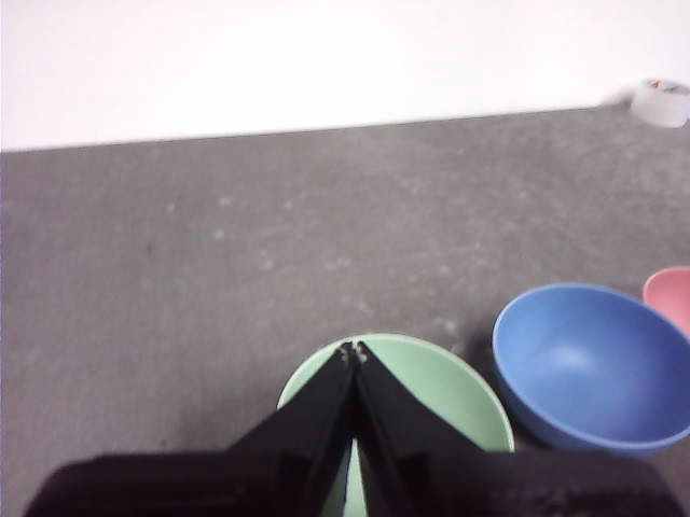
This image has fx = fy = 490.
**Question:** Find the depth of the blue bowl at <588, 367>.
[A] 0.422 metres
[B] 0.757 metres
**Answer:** A

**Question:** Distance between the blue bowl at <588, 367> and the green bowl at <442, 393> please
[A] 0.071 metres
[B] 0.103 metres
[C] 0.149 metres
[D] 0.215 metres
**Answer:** C

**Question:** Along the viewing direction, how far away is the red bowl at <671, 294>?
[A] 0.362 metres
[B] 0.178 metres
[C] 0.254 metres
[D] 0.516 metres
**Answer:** D

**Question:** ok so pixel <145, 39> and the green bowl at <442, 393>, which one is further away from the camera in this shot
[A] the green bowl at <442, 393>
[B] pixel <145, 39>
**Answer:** B

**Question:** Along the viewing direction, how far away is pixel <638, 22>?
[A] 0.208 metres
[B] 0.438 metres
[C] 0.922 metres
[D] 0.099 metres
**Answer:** C

